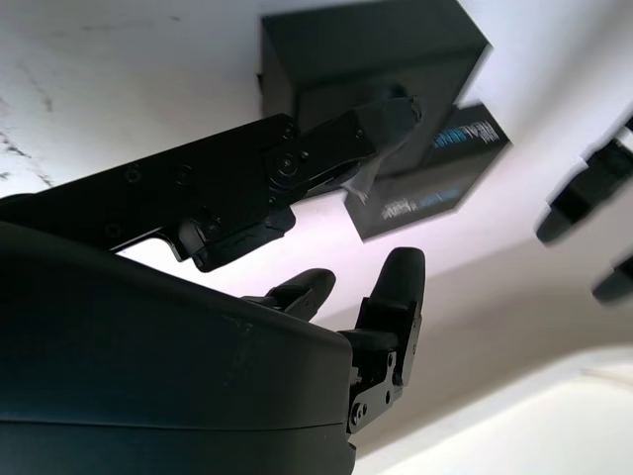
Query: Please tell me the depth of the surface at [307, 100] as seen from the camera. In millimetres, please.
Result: Approximately 145 millimetres.
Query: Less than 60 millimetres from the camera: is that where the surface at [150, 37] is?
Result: No.
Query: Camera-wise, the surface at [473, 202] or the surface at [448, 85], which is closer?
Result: The surface at [448, 85].
